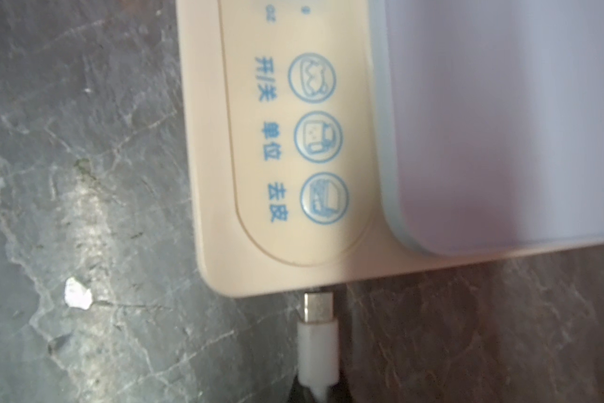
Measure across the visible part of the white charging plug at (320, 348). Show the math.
Real size ≈ 1.1 cm
Opposite edges: (297, 348), (339, 348)
Apparent size = 339 − 297 = 42 px
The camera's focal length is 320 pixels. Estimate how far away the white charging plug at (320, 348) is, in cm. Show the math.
Distance = focal length × real size ÷ apparent size = 320 × 1.1 ÷ 42 = 8.4 cm
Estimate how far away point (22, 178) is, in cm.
8.7
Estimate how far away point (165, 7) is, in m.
0.096
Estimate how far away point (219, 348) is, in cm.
9.4
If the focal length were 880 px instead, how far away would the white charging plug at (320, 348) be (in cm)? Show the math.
Distance = focal length × real size ÷ apparent size = 880 × 1.1 ÷ 42 = 23.0 cm
